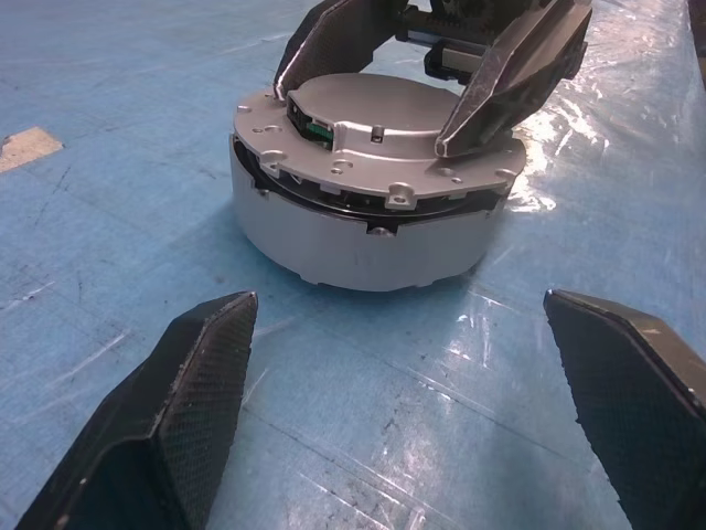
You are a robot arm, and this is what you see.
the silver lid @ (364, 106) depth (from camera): 12.6 cm
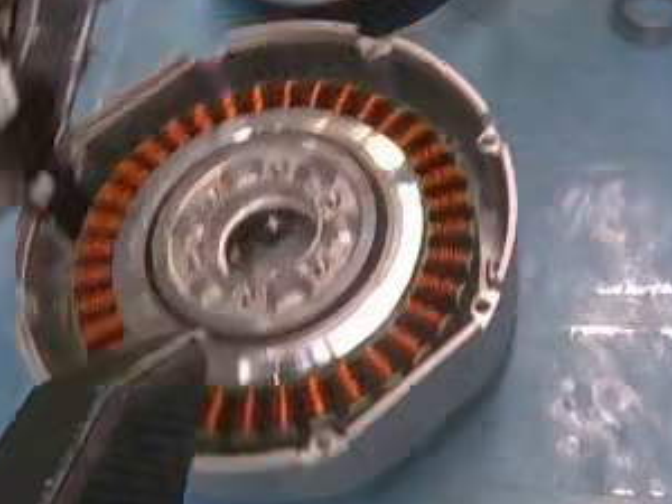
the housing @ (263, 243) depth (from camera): 16.5 cm
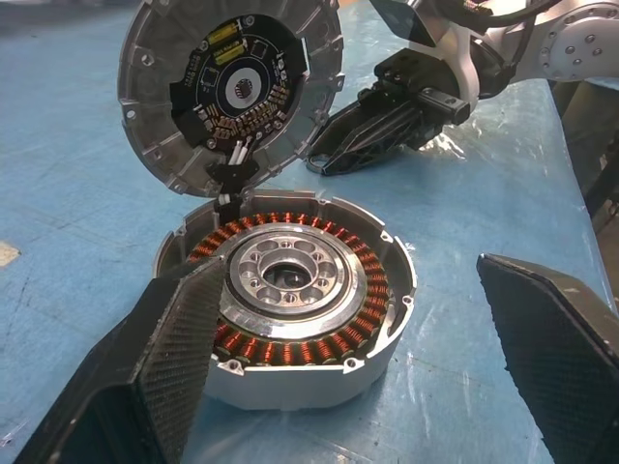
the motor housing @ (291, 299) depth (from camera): 13.4 cm
